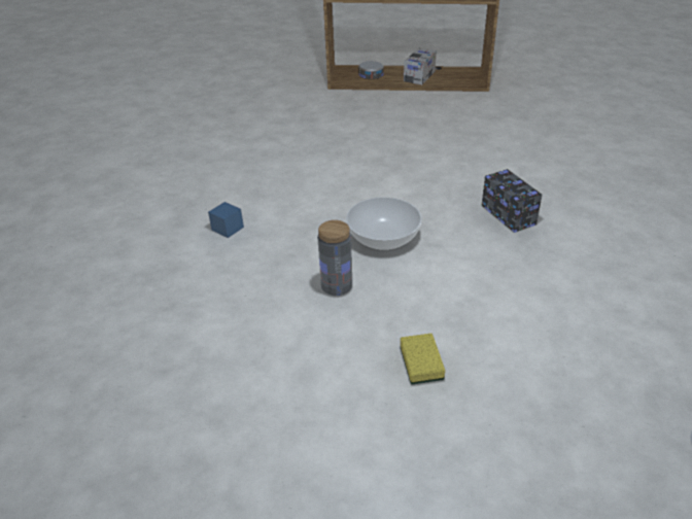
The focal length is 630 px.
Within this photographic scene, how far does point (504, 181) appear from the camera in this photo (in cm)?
145.1

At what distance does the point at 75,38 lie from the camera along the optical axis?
250.7 centimetres

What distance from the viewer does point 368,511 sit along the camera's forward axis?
0.918 meters

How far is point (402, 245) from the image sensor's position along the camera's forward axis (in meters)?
1.382

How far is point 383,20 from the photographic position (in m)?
2.631

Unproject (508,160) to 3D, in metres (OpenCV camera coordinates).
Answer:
(0.442, -0.271, 1.700)

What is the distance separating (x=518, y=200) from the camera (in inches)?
54.65

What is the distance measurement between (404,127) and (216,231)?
0.695 m

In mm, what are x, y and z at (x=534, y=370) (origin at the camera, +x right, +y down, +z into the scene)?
(338, 198, 1113)

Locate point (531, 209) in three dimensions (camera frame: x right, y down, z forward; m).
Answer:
(0.424, -0.114, 1.419)

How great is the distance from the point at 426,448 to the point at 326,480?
16.4 centimetres

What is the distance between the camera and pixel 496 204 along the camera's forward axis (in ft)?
4.807

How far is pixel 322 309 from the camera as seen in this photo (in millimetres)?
1258

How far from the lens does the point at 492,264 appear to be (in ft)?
4.434
